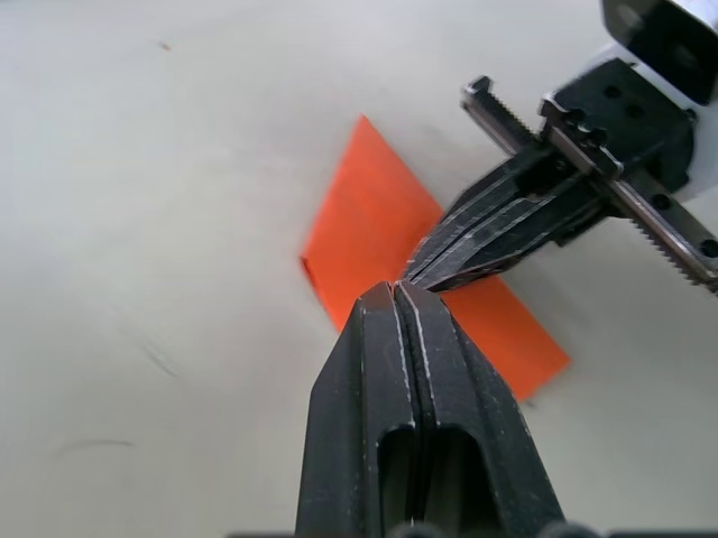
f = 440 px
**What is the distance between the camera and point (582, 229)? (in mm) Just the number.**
157

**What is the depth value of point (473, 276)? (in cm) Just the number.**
15.2

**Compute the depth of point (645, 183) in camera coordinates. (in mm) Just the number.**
138

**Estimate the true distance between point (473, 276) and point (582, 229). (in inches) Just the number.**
1.7

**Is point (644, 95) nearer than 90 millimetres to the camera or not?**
no

